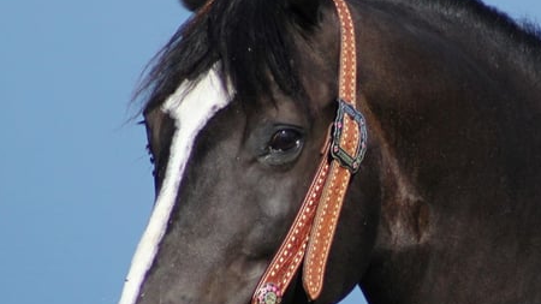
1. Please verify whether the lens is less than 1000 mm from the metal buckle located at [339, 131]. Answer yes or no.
no
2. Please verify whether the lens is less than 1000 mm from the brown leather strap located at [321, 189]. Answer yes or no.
no
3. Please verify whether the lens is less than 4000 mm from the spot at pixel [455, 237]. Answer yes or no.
yes
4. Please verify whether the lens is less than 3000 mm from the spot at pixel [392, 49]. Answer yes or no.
yes
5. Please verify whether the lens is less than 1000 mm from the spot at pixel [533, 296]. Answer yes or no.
no
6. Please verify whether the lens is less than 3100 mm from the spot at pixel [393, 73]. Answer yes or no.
yes
